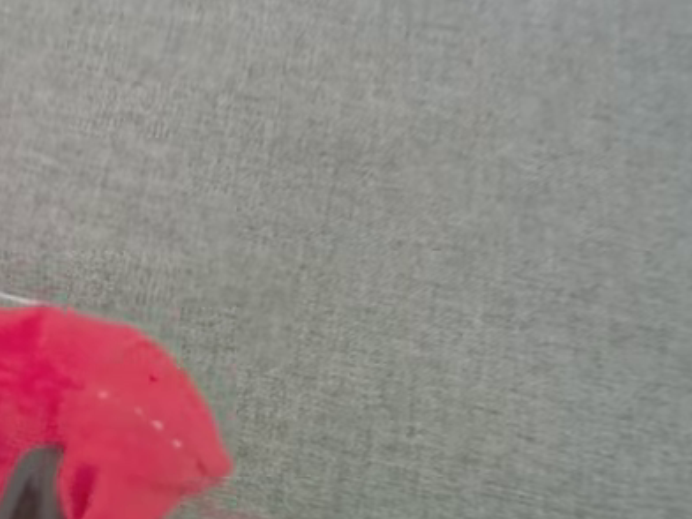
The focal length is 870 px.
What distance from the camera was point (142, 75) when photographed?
198 mm

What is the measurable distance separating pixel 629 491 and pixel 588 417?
0.053ft

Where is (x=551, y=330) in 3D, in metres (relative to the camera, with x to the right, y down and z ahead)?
(0.041, 0.016, 0.205)

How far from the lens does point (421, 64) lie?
0.735 ft

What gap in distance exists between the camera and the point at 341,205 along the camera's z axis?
7.90 inches

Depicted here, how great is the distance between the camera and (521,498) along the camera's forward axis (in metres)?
0.19

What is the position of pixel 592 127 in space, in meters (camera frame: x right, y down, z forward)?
(0.054, -0.030, 0.231)

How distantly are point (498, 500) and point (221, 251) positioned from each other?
0.240ft

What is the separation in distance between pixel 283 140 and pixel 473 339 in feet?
0.19

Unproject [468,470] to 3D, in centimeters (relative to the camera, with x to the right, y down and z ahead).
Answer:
(2.3, 4.2, 18.7)

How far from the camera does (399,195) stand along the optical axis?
20.7 centimetres

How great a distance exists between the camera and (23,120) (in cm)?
18.4

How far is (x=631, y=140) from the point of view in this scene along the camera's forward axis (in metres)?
0.23

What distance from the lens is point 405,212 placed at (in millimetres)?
205

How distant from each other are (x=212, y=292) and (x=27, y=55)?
69 mm

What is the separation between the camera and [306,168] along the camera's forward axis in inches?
7.94
